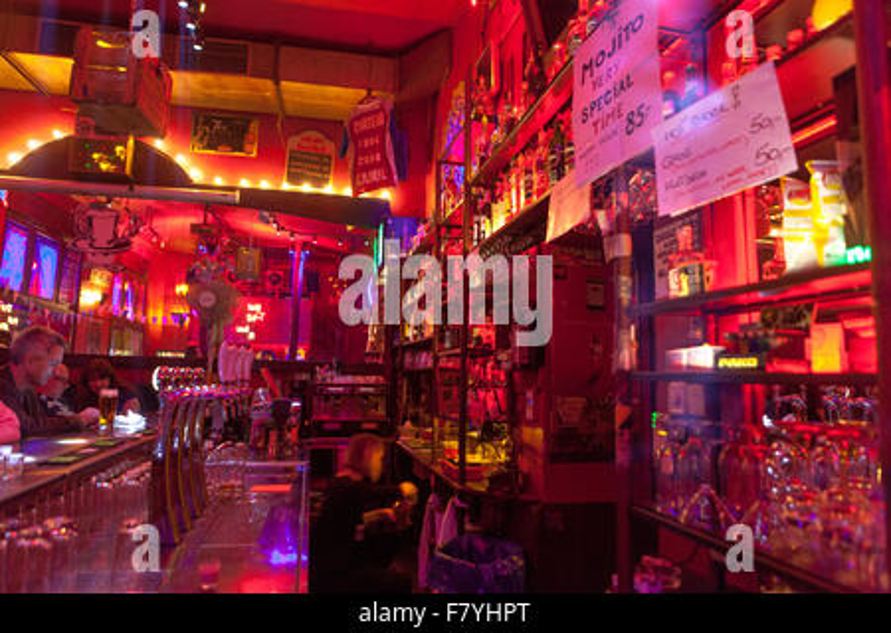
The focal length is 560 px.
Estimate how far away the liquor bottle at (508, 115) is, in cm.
354.1
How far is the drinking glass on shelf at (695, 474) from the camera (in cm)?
185.8
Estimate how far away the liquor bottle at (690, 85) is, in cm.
214.6
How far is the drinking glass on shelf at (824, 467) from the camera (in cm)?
144.3
